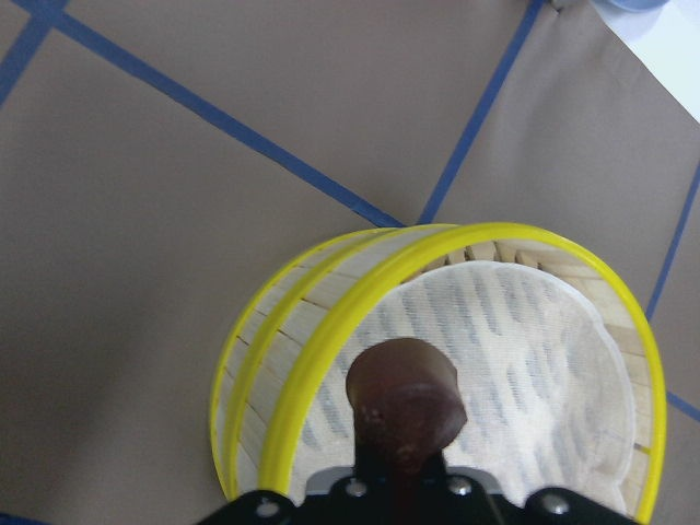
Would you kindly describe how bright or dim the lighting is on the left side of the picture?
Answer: Fairly dim and shadowy
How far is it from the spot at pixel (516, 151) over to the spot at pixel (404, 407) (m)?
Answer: roughly 0.292 m
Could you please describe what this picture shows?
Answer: A gripper holds a dark reddish-brown object over a round, yellow-rimmed basket with a white liner, on a greyish-brown surface marked with blue lines.
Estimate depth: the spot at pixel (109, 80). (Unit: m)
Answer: roughly 0.265 m
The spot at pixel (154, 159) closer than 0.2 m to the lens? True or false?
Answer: false
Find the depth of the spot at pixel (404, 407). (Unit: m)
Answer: roughly 0.132 m
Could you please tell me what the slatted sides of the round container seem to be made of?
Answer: Wood or bamboo
